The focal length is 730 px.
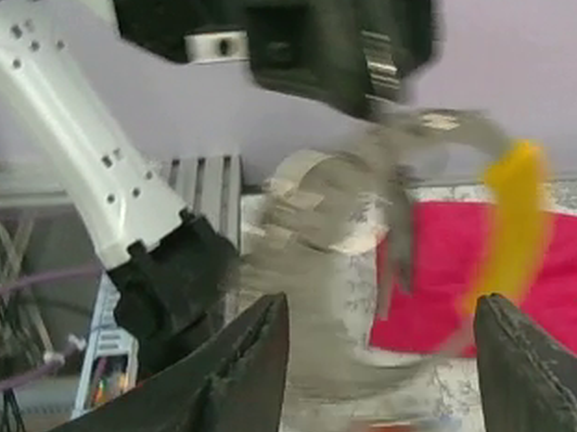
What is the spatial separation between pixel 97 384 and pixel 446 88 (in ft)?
1.601

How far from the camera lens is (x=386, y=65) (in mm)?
154

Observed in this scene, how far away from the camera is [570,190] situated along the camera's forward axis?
81.5cm

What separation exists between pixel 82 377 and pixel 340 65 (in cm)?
55.0

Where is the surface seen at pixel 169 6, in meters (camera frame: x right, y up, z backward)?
(-0.052, 0.093, -0.332)

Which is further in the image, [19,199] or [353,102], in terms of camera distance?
[19,199]

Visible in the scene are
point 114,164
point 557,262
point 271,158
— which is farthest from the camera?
point 271,158

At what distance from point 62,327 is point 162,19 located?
438 millimetres

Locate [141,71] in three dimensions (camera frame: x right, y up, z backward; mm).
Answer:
(-156, 156, -812)

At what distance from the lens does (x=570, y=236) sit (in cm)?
73.0

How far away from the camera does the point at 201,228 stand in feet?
1.835

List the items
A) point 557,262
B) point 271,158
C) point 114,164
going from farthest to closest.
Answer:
1. point 271,158
2. point 557,262
3. point 114,164

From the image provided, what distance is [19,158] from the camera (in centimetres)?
87.1

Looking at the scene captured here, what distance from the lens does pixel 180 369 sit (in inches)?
4.10

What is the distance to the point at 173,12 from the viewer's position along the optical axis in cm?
33.1

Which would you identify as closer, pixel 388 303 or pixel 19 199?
pixel 388 303

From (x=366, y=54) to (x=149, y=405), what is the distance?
92 millimetres

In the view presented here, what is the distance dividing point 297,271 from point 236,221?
634mm

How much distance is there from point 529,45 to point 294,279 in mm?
718

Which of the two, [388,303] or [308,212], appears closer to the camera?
[308,212]

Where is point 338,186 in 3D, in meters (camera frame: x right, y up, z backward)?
(0.011, 0.006, -0.154)

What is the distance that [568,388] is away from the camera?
89 mm

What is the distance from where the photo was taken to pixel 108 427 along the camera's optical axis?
83 mm
